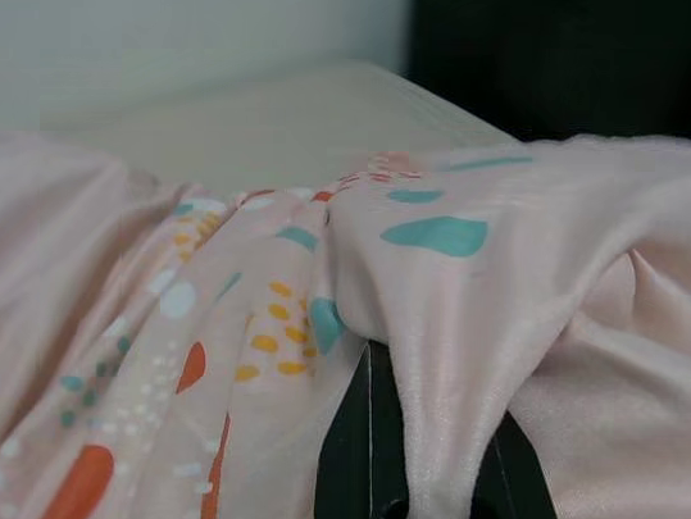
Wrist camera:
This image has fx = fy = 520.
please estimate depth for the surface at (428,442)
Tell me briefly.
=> The z-distance from the camera to the surface at (428,442) is 7.3 centimeters.
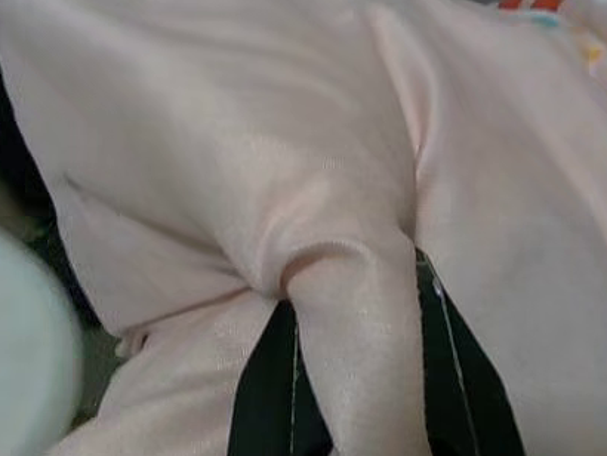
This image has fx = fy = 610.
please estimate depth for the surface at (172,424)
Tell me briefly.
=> The z-distance from the camera to the surface at (172,424) is 10.4 centimeters.
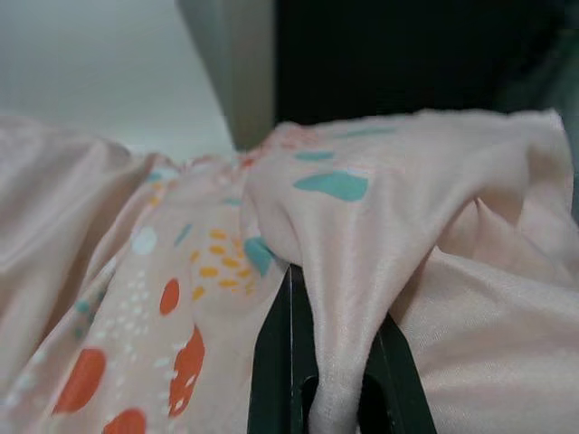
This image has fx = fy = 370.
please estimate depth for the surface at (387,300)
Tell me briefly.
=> The z-distance from the camera to the surface at (387,300) is 7.6 centimeters.
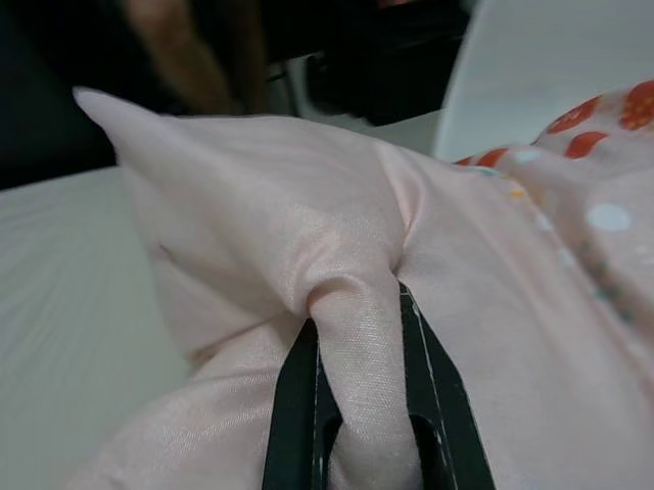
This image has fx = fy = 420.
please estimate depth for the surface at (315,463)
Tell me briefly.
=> The z-distance from the camera to the surface at (315,463) is 6.2 centimeters.
